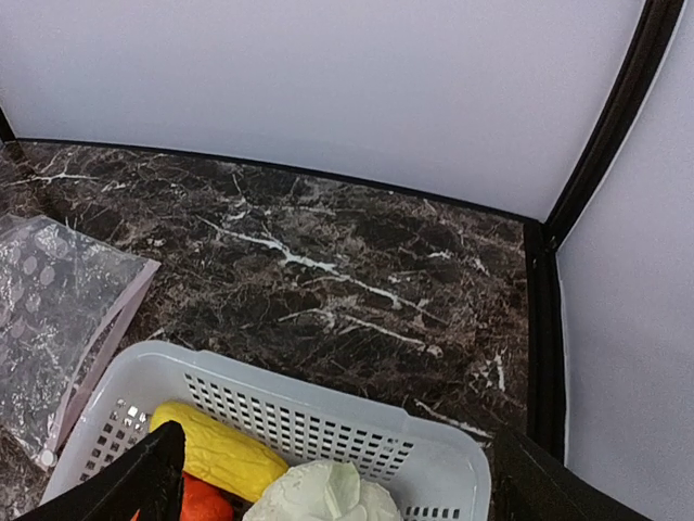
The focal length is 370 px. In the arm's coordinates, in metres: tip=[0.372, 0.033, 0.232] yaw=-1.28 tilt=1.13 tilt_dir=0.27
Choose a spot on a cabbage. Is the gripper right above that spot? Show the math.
Cabbage: at (319, 491)
Spot straight below the gripper: (331, 487)
Gap right in the image ≈ -0.007 m
Gap up in the image ≈ -0.003 m
Image right, in the arm's axes = (cos(yaw), sin(yaw)) = (cos(-1.28), sin(-1.28)) = (0.287, -0.958)
Image up, in the arm's axes = (-sin(yaw), cos(yaw)) = (0.958, 0.287)
Move = gap right · image right + gap up · image up = -0.007 · (0.287, -0.958) + (-0.003) · (0.958, 0.287) = (-0.005, 0.006) m
Goal = tip + move = (0.372, 0.033) + (-0.005, 0.006) = (0.367, 0.039) m
Distance to move = √((-0.005)² + 0.006²) = 0.008 m
Lined up (within 0.02 m)? 0.008 < 0.02, so yes
